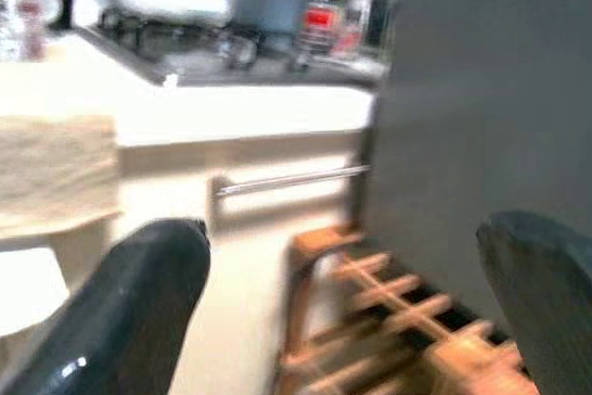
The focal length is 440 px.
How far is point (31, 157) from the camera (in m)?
0.291
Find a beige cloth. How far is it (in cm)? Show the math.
Location: (40, 176)
Edge pixels: (40, 116), (40, 233)
Span in pixels = 233 − 116 = 117 px
True span ≈ 8.4 cm
Distance = focal length × true span ÷ span in pixels = 440 × 8.4 ÷ 117 = 31.6 cm
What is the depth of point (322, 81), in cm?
50.0
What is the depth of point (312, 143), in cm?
47.7
